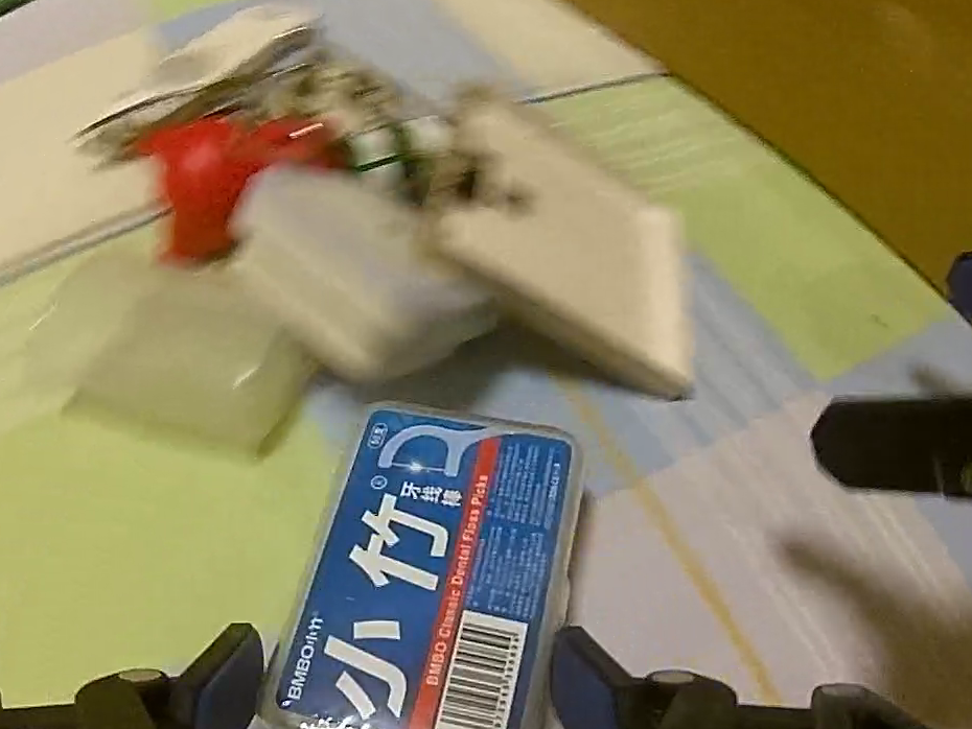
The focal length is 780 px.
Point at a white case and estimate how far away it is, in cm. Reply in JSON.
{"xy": [347, 278], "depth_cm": 18.4}
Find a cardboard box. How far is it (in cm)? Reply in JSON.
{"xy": [848, 29], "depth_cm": 21.3}
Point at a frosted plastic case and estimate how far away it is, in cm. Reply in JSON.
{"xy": [180, 372], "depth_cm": 21.8}
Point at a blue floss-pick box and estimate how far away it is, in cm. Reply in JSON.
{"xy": [430, 581], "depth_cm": 15.5}
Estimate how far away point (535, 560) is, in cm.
15.7
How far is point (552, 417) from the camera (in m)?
0.221
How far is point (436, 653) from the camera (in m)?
0.148
